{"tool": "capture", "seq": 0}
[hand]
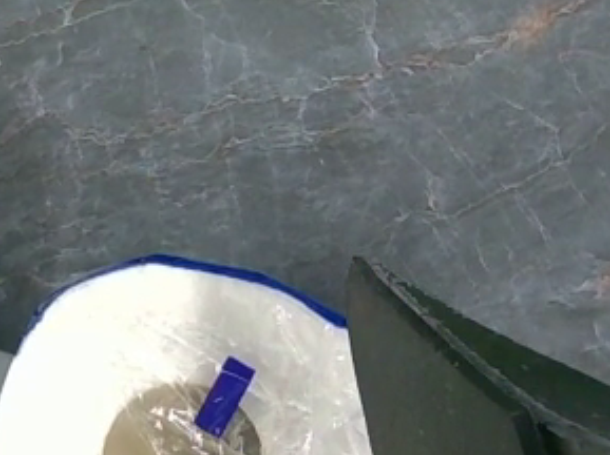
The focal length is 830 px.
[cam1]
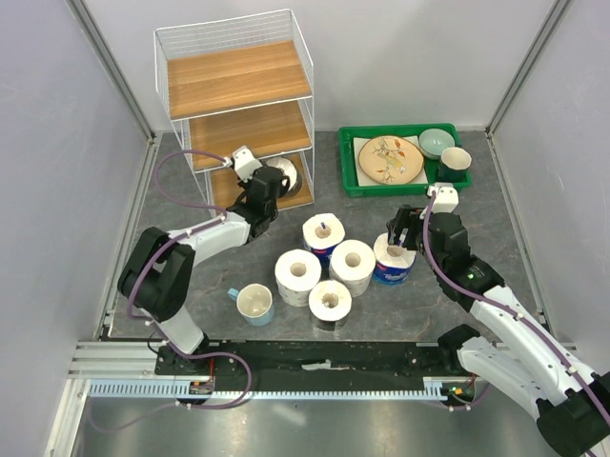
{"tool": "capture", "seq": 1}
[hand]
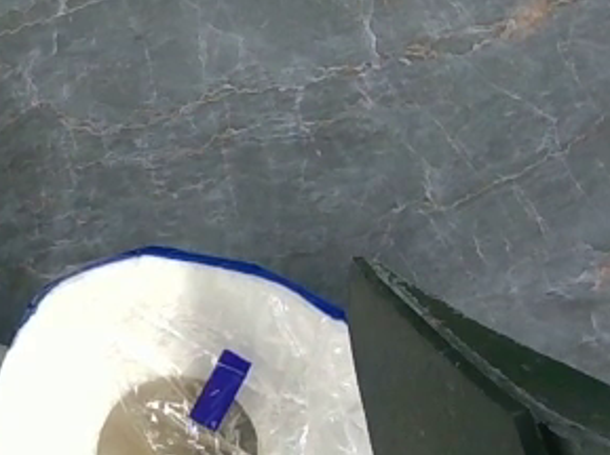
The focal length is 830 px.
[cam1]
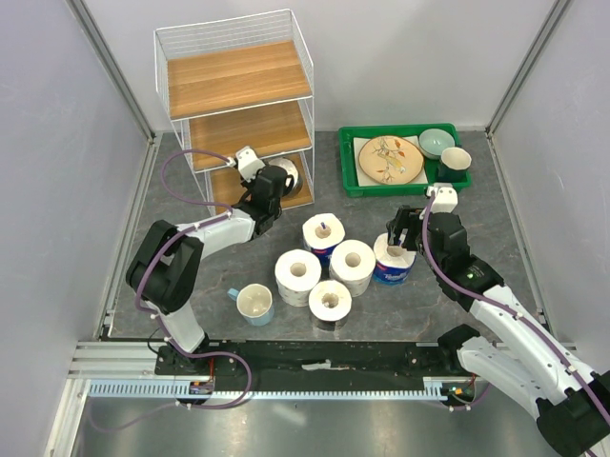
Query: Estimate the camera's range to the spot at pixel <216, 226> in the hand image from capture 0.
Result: That's 0.332 metres.
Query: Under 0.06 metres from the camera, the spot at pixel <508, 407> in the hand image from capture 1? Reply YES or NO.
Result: NO.
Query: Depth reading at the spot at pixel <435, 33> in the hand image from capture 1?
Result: The depth is 0.338 metres.
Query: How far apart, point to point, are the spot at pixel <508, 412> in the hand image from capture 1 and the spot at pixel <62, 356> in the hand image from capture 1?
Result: It's about 0.150 metres.
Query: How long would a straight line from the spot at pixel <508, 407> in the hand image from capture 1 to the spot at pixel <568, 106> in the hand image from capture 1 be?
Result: approx 0.262 metres
